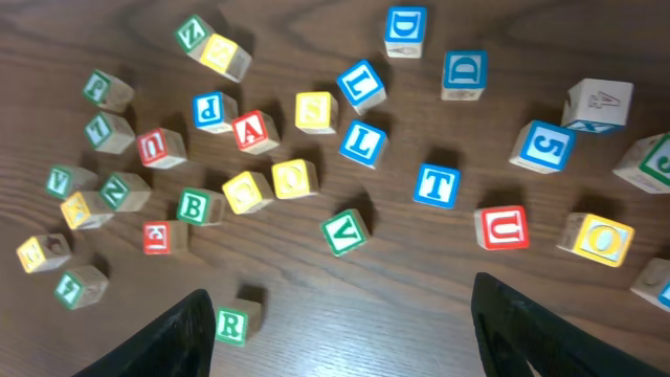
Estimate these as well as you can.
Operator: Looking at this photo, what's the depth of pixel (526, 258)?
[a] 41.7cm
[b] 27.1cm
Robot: b
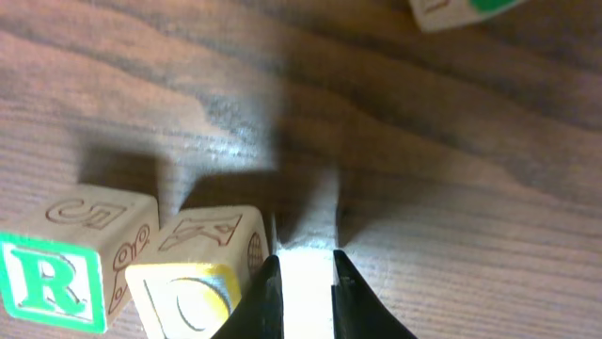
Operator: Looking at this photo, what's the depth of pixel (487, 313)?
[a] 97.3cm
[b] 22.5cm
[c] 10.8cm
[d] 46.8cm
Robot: c
